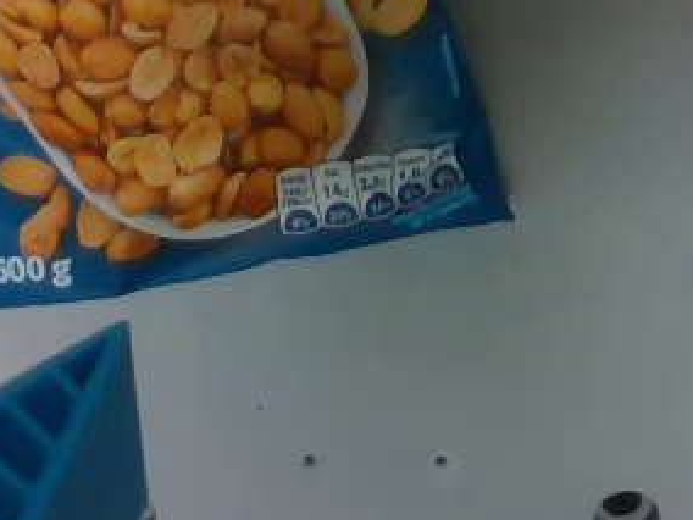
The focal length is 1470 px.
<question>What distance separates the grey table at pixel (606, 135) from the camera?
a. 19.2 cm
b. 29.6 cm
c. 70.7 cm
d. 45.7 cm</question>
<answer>b</answer>
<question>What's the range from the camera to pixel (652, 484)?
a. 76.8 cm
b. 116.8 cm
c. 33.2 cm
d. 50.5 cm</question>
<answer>c</answer>
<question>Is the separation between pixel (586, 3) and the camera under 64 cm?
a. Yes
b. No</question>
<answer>a</answer>
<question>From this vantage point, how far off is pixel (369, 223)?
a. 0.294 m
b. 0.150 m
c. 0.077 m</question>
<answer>a</answer>
